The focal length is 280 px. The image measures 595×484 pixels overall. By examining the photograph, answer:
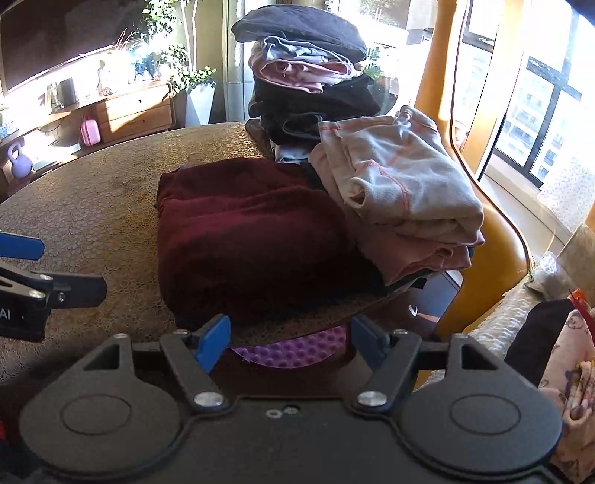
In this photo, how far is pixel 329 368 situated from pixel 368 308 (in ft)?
1.932

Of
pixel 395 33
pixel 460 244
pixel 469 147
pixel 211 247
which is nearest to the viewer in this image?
pixel 211 247

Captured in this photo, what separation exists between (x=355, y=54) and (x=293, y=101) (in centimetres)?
16.4

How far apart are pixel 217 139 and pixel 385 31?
5.410 ft

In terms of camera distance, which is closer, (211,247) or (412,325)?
(211,247)

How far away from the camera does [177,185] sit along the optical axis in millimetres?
403

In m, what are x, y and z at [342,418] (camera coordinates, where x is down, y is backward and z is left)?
(0.035, -0.052, -0.011)

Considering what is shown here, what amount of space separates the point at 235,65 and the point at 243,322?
1815 mm

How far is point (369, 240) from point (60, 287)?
308mm

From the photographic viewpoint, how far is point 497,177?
6.215 ft

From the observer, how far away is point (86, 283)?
0.119m

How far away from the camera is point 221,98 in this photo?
1.858m

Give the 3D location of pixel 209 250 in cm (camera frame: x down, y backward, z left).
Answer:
(-0.6, -22.9, 7.1)

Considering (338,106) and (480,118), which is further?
(480,118)

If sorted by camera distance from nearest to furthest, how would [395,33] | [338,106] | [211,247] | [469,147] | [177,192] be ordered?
[211,247], [177,192], [338,106], [469,147], [395,33]

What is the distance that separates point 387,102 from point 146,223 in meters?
2.024

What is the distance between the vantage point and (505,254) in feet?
2.010

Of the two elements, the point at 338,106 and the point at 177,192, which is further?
the point at 338,106

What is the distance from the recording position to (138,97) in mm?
1354

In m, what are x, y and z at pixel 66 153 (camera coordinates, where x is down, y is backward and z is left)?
(-0.710, -1.315, 1.555)

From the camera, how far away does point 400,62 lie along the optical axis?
161.4 cm

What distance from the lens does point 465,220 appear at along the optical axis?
29.6 cm

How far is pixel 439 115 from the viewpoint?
2.381 ft
